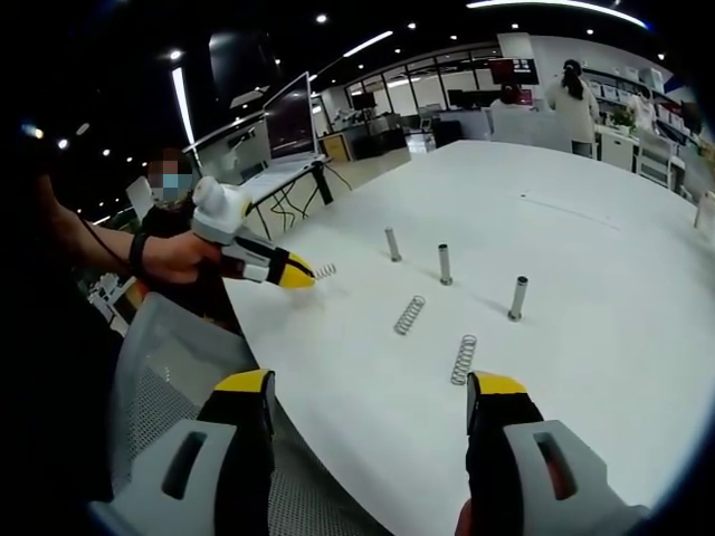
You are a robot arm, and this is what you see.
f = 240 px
Of point x=476, y=178 and point x=412, y=462, the one sitting further away is point x=476, y=178.
Of point x=504, y=126 and point x=501, y=250, the one sitting further away is point x=504, y=126.
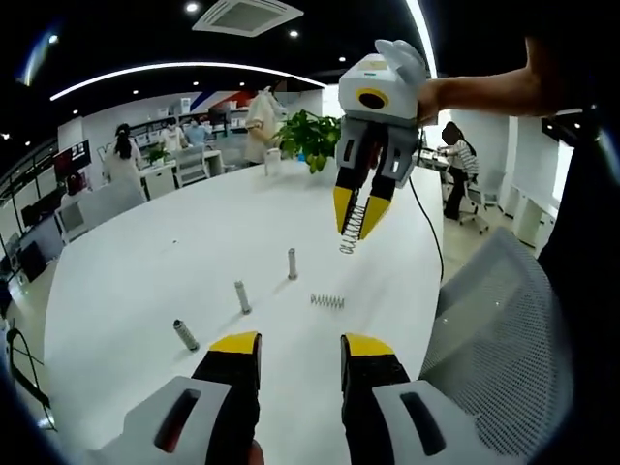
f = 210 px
Of point x=140, y=336 and point x=303, y=271, the one sitting further away is point x=303, y=271.
Of point x=310, y=165 and point x=216, y=111, the one sitting further away is point x=216, y=111.
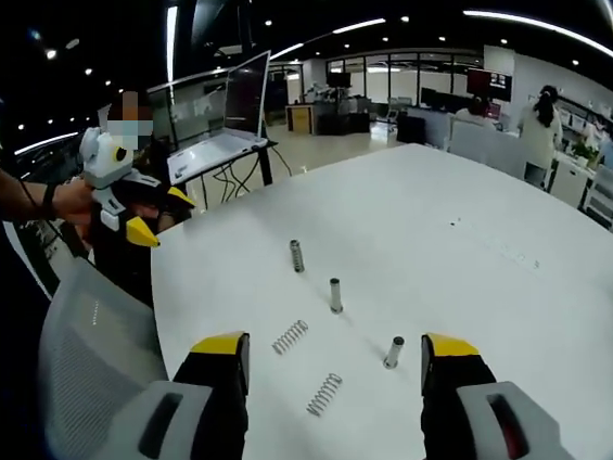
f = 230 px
Of point x=405, y=270 and point x=270, y=334, the one sitting further away is point x=405, y=270.
Of point x=360, y=51 and point x=384, y=425, the one sitting further away is point x=360, y=51.
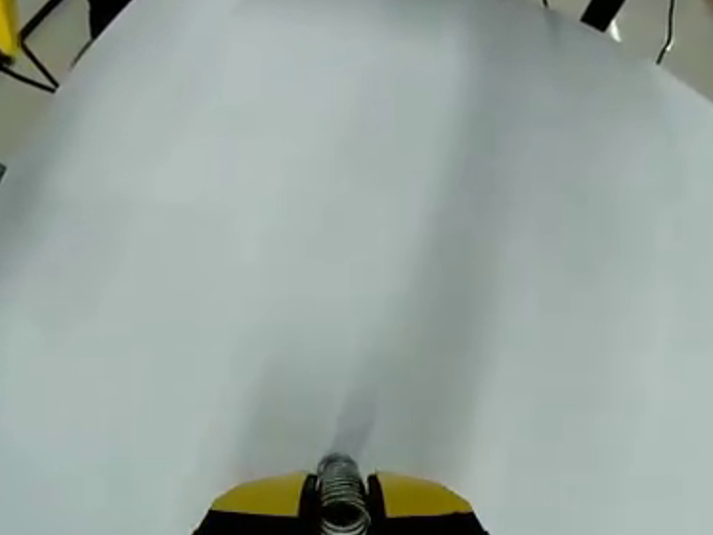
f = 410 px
Of point x=73, y=171 and point x=400, y=446, the one sitting further away is point x=73, y=171.
Of point x=377, y=367 and point x=129, y=153, the one sitting further away is point x=129, y=153.
